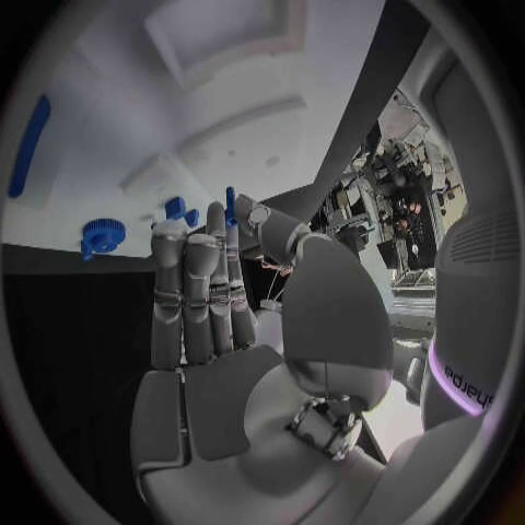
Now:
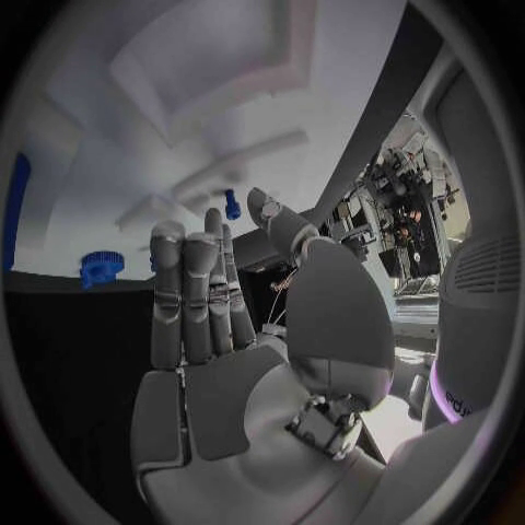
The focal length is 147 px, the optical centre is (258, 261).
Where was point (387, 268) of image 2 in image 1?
[385, 259]
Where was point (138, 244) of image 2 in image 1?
[140, 212]
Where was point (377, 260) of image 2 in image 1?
[376, 250]
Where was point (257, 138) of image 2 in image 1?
[260, 99]
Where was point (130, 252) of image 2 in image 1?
[132, 221]
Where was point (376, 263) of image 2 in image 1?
[375, 252]
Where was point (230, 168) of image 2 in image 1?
[234, 127]
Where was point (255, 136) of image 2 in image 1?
[258, 96]
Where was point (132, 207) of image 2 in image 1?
[138, 165]
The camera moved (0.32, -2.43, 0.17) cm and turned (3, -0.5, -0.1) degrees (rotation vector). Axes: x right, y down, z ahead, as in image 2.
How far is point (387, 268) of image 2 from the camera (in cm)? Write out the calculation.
Same point in image 1: (385, 259)
Lens distortion: too large to triangulate
Depth by eye ≈ 217.6 cm
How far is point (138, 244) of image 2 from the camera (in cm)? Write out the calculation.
Same point in image 1: (140, 212)
Lens distortion: too large to triangulate
Depth by eye ≈ 14.3 cm
